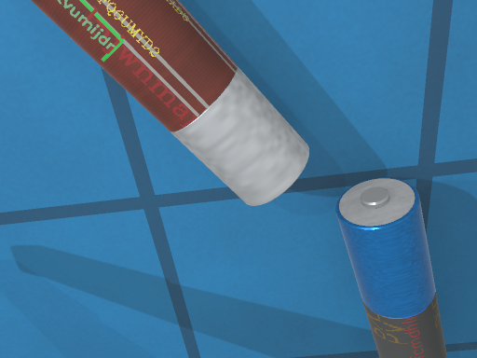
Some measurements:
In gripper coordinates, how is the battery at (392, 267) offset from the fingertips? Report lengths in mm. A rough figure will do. right: 27 / up: 5 / back: 5
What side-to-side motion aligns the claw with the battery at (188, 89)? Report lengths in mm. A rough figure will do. left: 6
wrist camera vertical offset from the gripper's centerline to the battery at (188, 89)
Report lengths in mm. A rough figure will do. up: 37
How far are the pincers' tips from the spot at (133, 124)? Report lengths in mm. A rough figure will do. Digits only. 33
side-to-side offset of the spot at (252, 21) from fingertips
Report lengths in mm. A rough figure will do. right: 3
